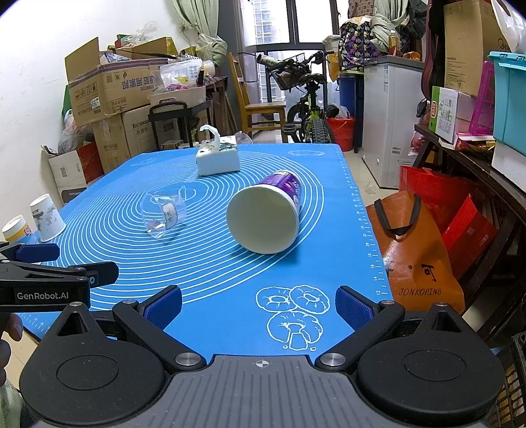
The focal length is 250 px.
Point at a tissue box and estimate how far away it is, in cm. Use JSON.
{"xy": [212, 161], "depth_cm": 49.3}
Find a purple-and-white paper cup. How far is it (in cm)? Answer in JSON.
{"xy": [263, 211], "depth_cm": 25.8}
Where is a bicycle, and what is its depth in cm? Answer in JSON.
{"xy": [282, 70], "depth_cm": 123.2}
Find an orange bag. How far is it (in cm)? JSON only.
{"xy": [413, 252], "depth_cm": 55.4}
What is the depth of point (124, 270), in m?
0.28
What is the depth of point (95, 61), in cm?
61.0
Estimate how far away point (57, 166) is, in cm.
98.0
